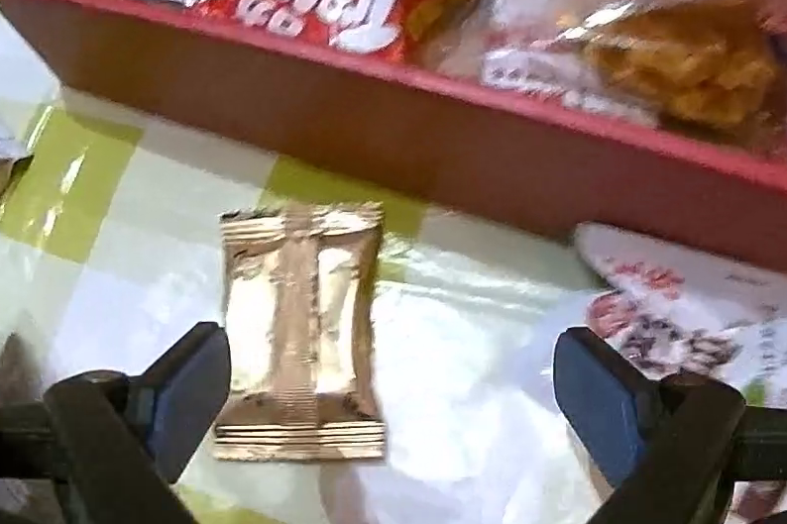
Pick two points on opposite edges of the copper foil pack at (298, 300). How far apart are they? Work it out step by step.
Real size: about 8.0 cm
Edges: (298, 204), (298, 462)
Size in pixels = 462 - 204 = 258 px
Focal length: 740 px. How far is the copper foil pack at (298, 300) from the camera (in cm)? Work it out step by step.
Distance = focal length * real size / size in pixels = 740 * 8.0 / 258 = 22.9 cm
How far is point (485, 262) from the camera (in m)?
0.219
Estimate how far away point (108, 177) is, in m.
0.257
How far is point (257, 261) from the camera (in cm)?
22.6
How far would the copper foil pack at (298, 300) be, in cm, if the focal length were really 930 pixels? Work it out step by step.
Distance = focal length * real size / size in pixels = 930 * 8.0 / 258 = 28.8 cm
